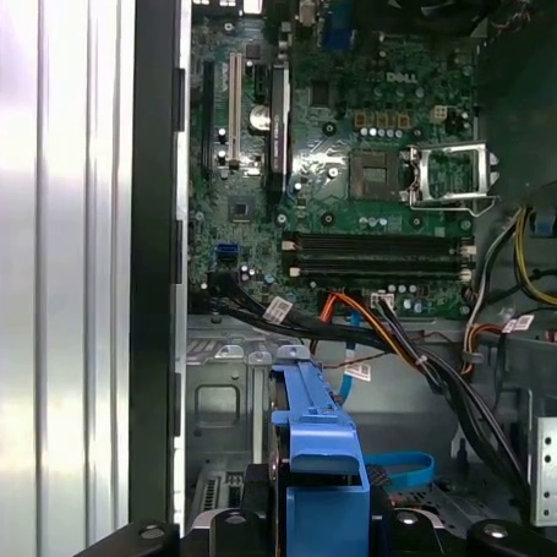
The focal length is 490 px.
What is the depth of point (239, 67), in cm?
38.3
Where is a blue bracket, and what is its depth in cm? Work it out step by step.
Location: (328, 517)
Endpoints: (289, 469), (363, 463)
Span in the image = sqrt((363 - 289)^2 + (469 - 463)^2) = 74 px
Real span ≈ 1.8 cm
Distance = focal length * real span / span in the image = 490 * 1.8 / 74 = 11.9 cm
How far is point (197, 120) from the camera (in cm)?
39.2
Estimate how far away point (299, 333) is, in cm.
34.1
